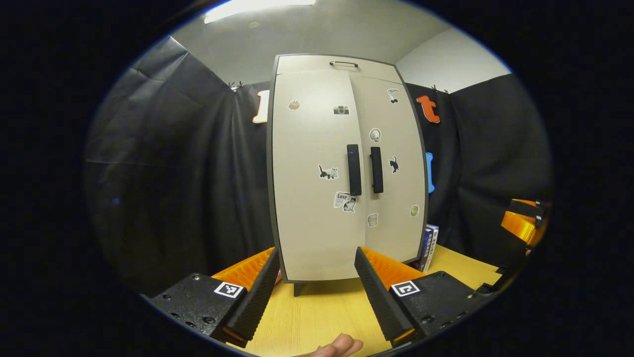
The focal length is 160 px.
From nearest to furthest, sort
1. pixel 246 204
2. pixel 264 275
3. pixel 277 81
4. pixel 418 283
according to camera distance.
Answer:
pixel 418 283 < pixel 264 275 < pixel 277 81 < pixel 246 204

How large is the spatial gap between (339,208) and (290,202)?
0.116 m

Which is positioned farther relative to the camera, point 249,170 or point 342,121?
point 249,170

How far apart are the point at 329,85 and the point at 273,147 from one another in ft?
0.797

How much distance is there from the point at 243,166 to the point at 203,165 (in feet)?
0.851

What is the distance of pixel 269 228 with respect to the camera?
858 mm

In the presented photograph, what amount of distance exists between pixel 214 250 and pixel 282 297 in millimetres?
386

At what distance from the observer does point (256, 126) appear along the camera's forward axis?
2.689ft

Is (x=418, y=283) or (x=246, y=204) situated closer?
(x=418, y=283)

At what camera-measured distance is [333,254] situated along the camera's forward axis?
0.367 m

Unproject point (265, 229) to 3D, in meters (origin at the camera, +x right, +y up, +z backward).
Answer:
(-0.295, -0.327, -0.851)

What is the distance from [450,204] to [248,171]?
4.631 feet

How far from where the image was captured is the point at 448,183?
846mm

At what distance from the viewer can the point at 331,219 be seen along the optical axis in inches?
14.30

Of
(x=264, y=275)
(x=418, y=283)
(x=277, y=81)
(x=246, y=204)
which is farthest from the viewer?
(x=246, y=204)

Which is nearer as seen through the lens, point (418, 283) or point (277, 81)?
point (418, 283)

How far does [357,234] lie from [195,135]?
0.735 meters

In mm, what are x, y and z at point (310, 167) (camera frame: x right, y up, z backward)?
(-14, 33, -360)

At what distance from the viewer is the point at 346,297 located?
0.427m

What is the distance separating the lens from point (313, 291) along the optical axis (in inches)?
18.74

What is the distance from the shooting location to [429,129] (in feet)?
2.724

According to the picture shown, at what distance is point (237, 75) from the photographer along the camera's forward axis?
0.797 m

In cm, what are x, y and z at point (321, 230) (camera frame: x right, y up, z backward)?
(1.2, -13.8, -36.3)
